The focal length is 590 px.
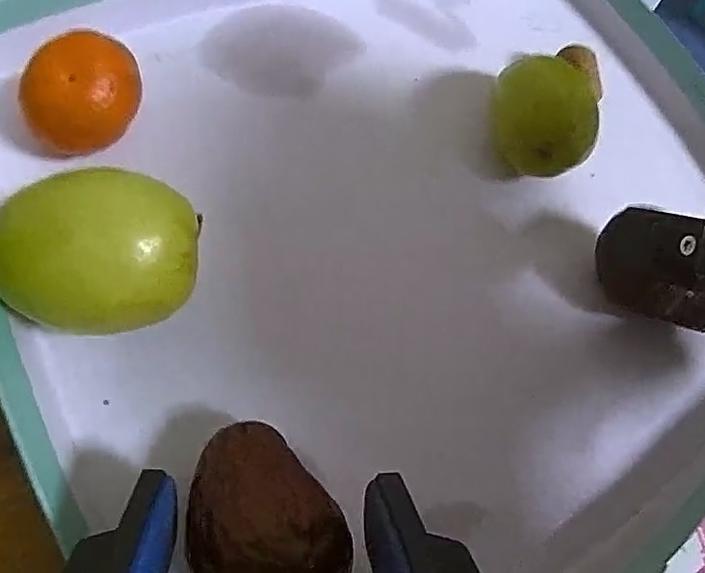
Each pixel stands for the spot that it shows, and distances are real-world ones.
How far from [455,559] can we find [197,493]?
58mm

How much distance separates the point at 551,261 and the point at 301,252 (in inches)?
3.37

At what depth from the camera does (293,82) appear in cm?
19.5

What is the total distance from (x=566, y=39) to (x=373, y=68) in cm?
11.5

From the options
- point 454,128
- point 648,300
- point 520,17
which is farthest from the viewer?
point 520,17

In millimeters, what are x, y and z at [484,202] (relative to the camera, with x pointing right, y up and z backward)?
(45, 28, -195)

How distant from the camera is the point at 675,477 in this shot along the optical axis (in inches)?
6.87

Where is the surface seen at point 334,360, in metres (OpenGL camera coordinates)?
(-0.005, -0.020, -0.157)

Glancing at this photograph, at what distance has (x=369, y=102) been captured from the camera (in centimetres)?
20.0

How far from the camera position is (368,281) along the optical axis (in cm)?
17.0

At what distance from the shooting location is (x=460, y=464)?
155 millimetres

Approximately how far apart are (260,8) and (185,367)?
0.472ft

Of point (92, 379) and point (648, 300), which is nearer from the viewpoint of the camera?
point (92, 379)

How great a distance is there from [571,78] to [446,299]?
0.290 feet

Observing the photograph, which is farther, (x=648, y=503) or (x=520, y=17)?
(x=520, y=17)

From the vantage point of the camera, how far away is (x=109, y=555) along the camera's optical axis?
0.080 meters

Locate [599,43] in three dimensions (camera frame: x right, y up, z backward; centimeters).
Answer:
(12.8, 12.3, -26.4)

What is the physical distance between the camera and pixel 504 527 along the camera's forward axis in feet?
0.496

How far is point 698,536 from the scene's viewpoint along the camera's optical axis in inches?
6.61

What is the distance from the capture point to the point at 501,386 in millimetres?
168

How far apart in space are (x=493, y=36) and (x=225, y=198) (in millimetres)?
149

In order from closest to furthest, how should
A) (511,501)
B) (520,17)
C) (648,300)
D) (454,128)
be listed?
(511,501) → (648,300) → (454,128) → (520,17)

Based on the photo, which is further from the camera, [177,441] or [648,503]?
[648,503]
